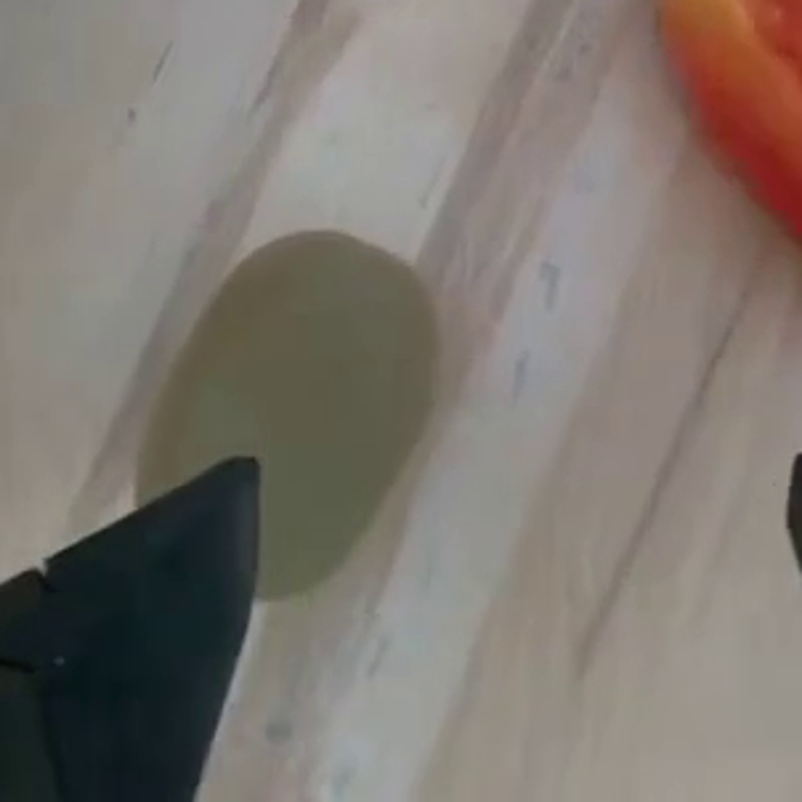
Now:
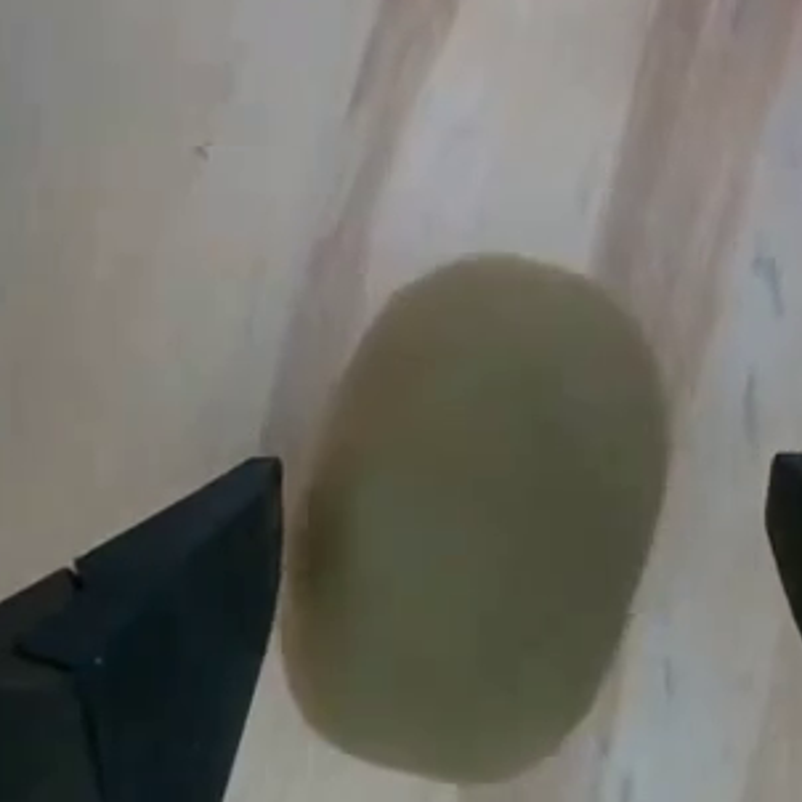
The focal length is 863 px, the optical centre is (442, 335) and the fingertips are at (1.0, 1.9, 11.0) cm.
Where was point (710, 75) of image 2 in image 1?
[534, 120]
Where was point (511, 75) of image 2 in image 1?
[384, 97]
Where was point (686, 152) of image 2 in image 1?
[506, 177]
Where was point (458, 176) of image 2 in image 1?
[330, 168]
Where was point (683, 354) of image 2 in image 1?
[477, 331]
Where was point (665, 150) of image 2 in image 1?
[490, 172]
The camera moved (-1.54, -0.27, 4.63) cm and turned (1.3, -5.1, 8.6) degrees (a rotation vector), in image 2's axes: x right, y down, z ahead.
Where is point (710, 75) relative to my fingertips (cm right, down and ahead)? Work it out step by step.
In image 1: (534, 120)
Lens distortion: small
With the camera's turn undone = (534, 120) rotated by (-1.3, 5.1, -8.6) degrees = (579, 121)
Shift in x = 579 − 710 = -131 px
Pixels from centre = 579 − 442 = 137 px
Depth = (focal length × move right − pixels from centre × move ahead) / shift = (863 × (-1.54) − 137 × 4.63) / (-131) = (-1329.02 − 634.31) / (-131) = -1963.33 / (-131) = 15.0 cm
Right of the camera = (x − centre x) × depth / focal length = (710 − 442) × 15.0 / 863 = 4.7 cm
Down from the camera = (y − centre y) × depth / focal length = (75 − 335) × 15.0 / 863 = -4.5 cm
Offset = (right, down, depth) − fingertips = (4.7, -4.5, 15.0) − (1.0, 1.9, 11.0) = (3.7, -6.4, 4.0) cm
Is that point where the fingertips would close? no
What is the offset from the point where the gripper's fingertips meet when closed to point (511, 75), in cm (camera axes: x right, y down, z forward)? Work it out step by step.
In image 1: (384, 97)
Lens distortion: small
With the camera's turn undone = (384, 97) rotated by (-1.3, 5.1, -8.6) degrees = (428, 124)
Shift in x = 428 − 511 = -83 px
Pixels from centre = 428 − 442 = -14 px
Depth = (focal length × move right − pixels from centre × move ahead) / shift = (863 × (-1.54) − (-14) × 4.63) / (-83) = (-1329.02 − (-64.82)) / (-83) = -1264.2 / (-83) = 15.2 cm
Right of the camera = (x − centre x) × depth / focal length = (511 − 442) × 15.2 / 863 = 1.2 cm
Down from the camera = (y − centre y) × depth / focal length = (75 − 335) × 15.2 / 863 = -4.6 cm
Offset = (right, down, depth) − fingertips = (1.2, -4.6, 15.2) − (1.0, 1.9, 11.0) = (0.2, -6.5, 4.2) cm
Is that point where the fingertips would close? no
